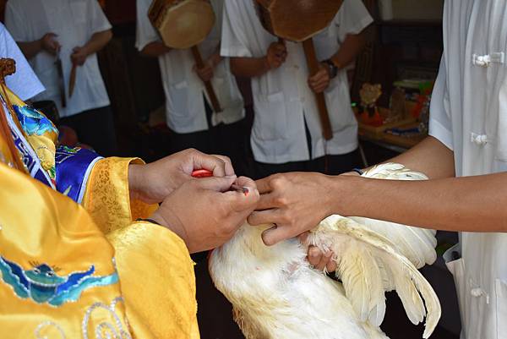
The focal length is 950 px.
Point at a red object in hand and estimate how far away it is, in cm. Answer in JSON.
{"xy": [210, 174], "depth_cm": 142.4}
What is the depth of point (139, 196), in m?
1.520
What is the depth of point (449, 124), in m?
1.522
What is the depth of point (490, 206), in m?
1.270
